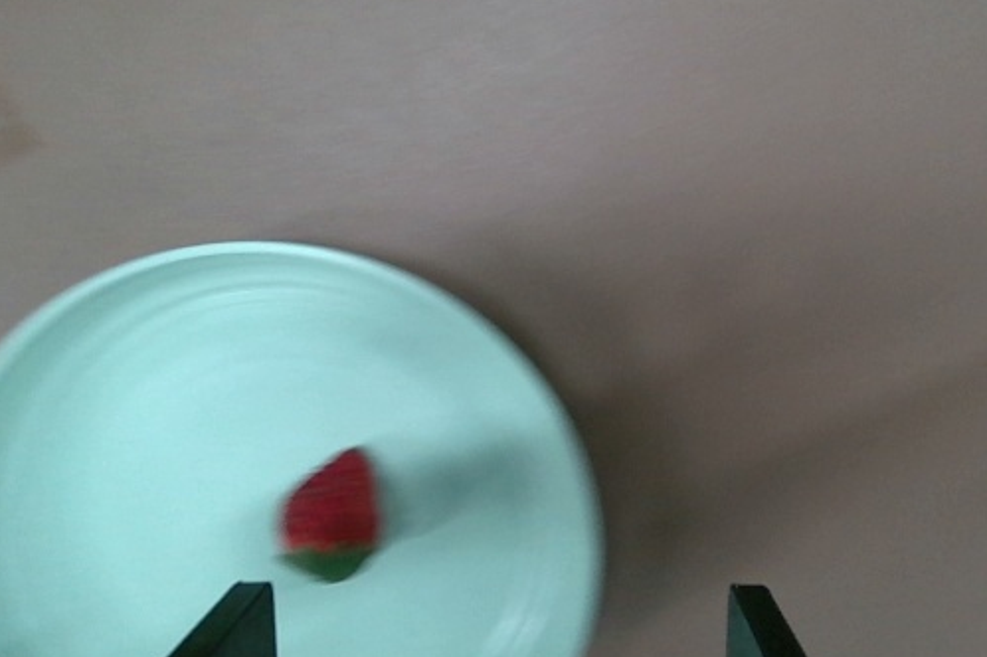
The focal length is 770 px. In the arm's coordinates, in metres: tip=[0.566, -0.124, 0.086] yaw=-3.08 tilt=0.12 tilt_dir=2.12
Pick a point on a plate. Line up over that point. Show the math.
Plate: at (111, 402)
Where the gripper would land: (505, 457)
Error right in the image: about -0.123 m
Error up in the image: about 0.022 m
Image right, in the arm's axes = (cos(yaw), sin(yaw)) = (cos(-3.08), sin(-3.08)) = (-0.998, -0.062)
Image up, in the arm's axes = (-sin(yaw), cos(yaw)) = (0.062, -0.998)
Move = error right * image right + error up * image up = -0.123 * (-0.998, -0.062) + 0.022 * (0.062, -0.998) = (0.124, -0.014) m
New position = tip + move = (0.566, -0.124) + (0.124, -0.014) = (0.690, -0.138) m
Length of the move = sqrt(0.124^2 + (-0.014)^2) = 0.125 m
Lined up before the move (within 0.02 m)? 0.125 >= 0.02, so no
